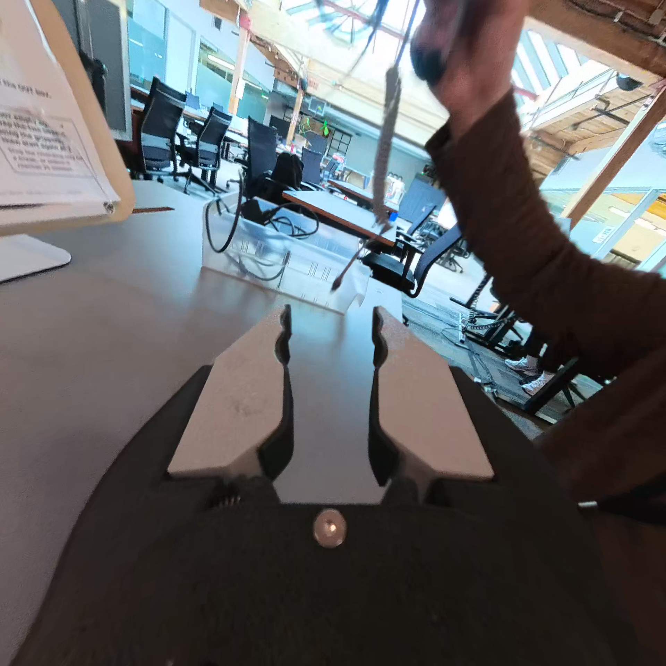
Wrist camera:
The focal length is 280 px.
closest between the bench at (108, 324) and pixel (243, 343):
pixel (243, 343)
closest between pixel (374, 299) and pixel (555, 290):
pixel (555, 290)
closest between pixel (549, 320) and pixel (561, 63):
pixel (549, 320)
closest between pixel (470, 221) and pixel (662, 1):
pixel (470, 221)
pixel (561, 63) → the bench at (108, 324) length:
262.3 in
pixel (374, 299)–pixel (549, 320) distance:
13.6 in
